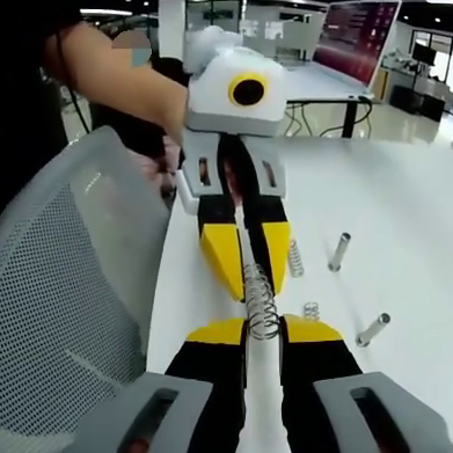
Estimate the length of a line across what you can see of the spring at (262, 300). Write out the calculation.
Real span ≈ 1.6 cm
Opposite edges: (246, 303), (274, 299)
Span in pixels = √((274 - 246)² + (303 - 299)²) = 28 px
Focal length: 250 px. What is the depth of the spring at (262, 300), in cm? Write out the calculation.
Distance = focal length · real span / span in pixels = 250 · 1.6 / 28 = 14.3 cm
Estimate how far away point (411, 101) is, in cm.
378.8
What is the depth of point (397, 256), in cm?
31.3
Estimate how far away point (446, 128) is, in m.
3.623
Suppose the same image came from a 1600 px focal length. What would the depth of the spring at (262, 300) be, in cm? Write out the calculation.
Distance = focal length · real span / span in pixels = 1600 · 1.6 / 28 = 91.4 cm
